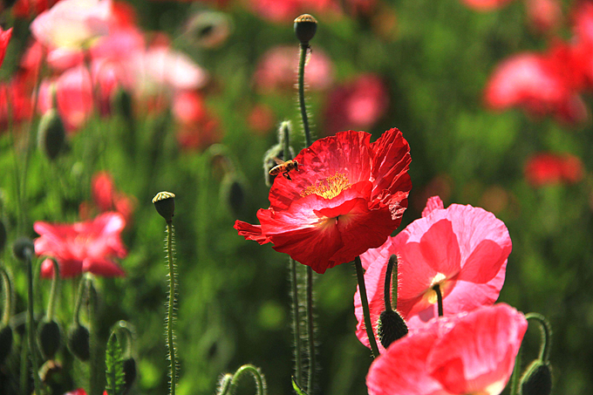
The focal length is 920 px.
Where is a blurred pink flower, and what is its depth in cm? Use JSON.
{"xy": [439, 262], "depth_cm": 36.6}
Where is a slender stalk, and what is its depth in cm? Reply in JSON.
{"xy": [310, 330], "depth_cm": 40.3}
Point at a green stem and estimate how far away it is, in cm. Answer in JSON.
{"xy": [302, 93], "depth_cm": 40.8}
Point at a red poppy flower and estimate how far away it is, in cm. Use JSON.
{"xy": [337, 200], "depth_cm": 36.4}
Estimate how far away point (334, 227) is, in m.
0.363
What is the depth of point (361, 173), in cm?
37.3
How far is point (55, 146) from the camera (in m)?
0.581
